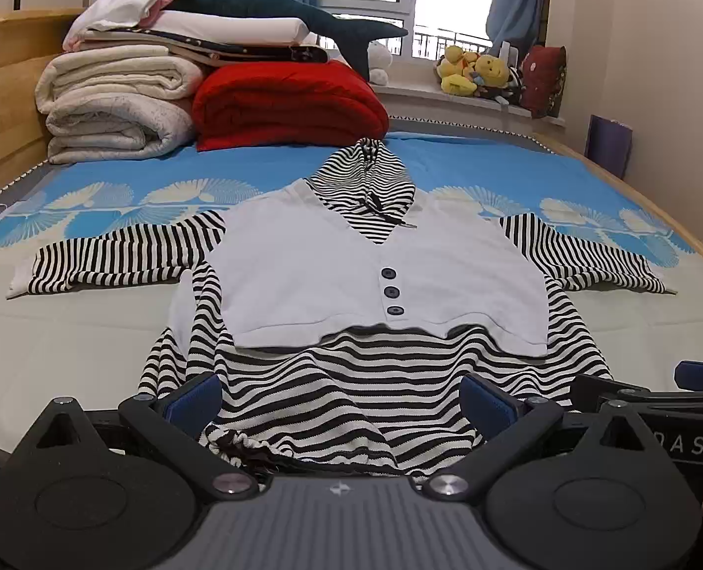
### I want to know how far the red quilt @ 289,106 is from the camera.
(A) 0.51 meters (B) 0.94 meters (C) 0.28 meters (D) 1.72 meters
(B) 0.94 meters

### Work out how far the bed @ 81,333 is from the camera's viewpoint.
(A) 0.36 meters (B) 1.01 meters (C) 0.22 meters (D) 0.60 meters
(A) 0.36 meters

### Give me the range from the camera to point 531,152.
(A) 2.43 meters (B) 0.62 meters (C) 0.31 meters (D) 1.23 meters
(D) 1.23 meters

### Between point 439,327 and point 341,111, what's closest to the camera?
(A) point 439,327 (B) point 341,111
(A) point 439,327

